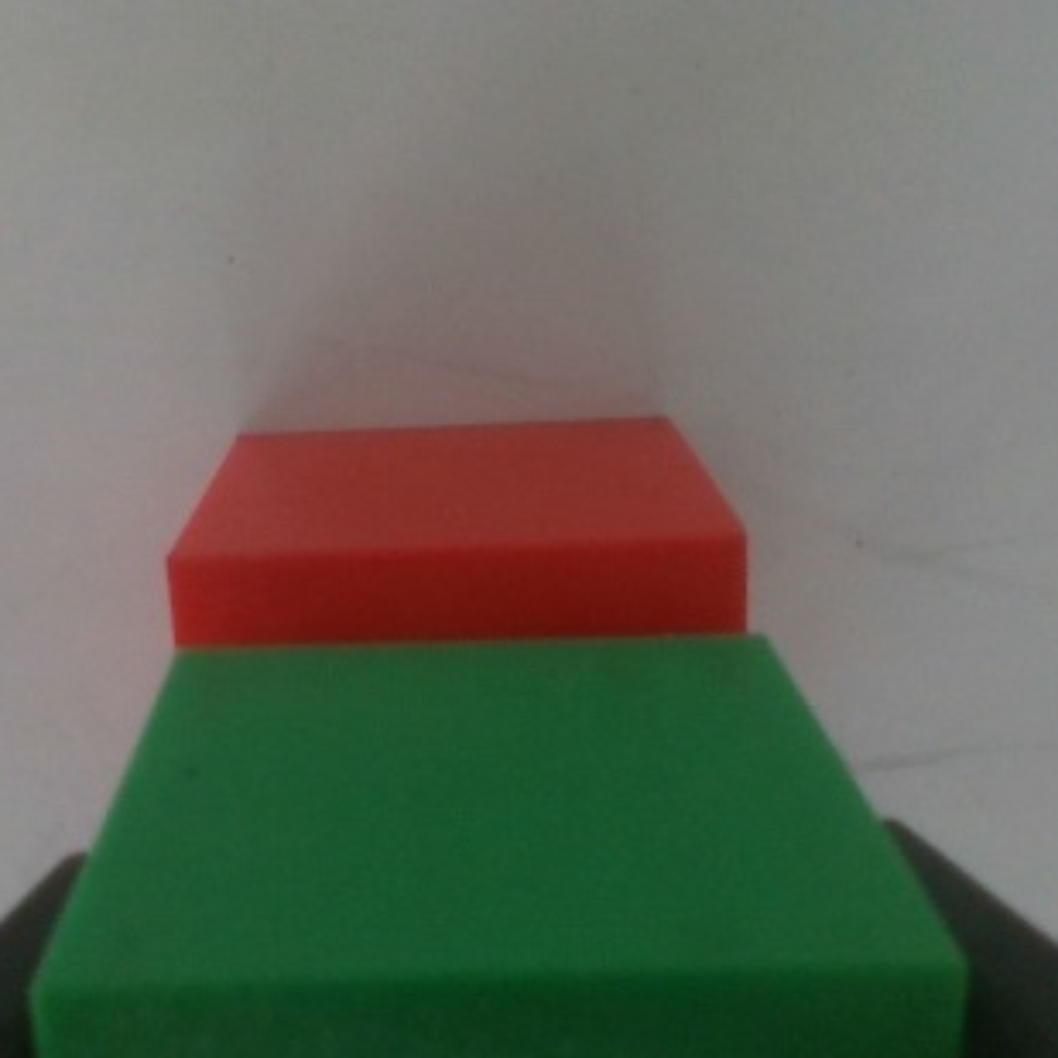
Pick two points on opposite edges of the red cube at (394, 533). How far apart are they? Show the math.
Real span ≈ 5.2 cm
Edge pixels: (178, 540), (742, 524)
Span in the image = sqrt((742 - 178)^2 + (540 - 524)^2) = 564 px
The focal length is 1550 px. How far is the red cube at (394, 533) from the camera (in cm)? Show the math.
Distance = focal length * real span / span in the image = 1550 * 5.2 / 564 = 14.3 cm
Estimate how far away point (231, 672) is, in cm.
12.5
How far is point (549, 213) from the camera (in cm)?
16.8
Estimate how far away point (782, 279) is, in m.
0.17
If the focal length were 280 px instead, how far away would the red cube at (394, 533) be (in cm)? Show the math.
Distance = focal length * real span / span in the image = 280 * 5.2 / 564 = 2.6 cm
